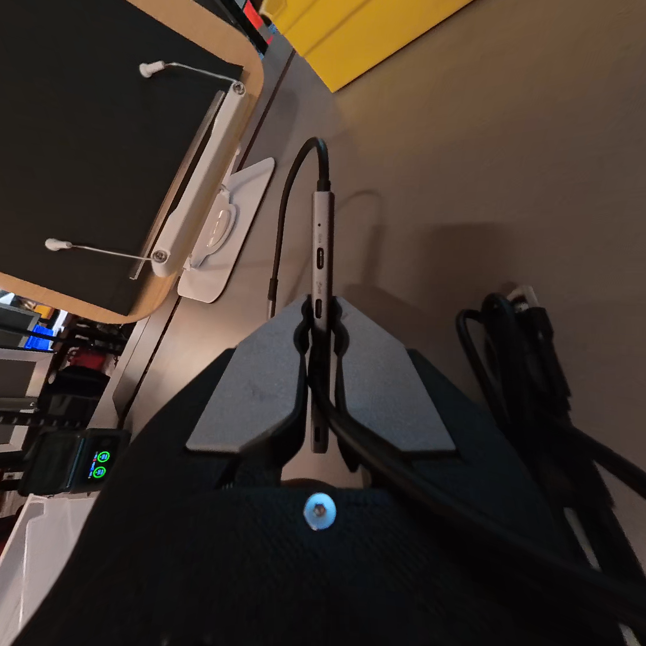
(1) What's the camera's distance to pixel column 521, row 129 in millimeters?
Solution: 166 mm
(2) Of the two, the slim grey hub at pixel column 323, row 238 and the white clamp stand at pixel column 206, row 197, which one is farther back?
Solution: the white clamp stand
(3) Of pixel column 594, row 294 and pixel column 461, row 455, which has the smaller depth?
Solution: pixel column 461, row 455
(4) Is pixel column 94, row 560 less than 100 mm away from where the picture was taken? Answer yes or no.
Solution: yes
(5) What is the Euclidean distance between pixel column 569, row 301 and the slim grey hub at pixel column 323, row 238 in millimeters?
Solution: 117 mm
(6) Is the distance from the camera to pixel column 530, row 173 smaller than the distance from the camera to pixel column 309, row 345? Answer yes or no.
Solution: no
(7) Based on this photo, what's the distance between pixel column 94, row 560 and the white clamp stand at pixel column 206, row 197 in millimeters?
Solution: 296 mm
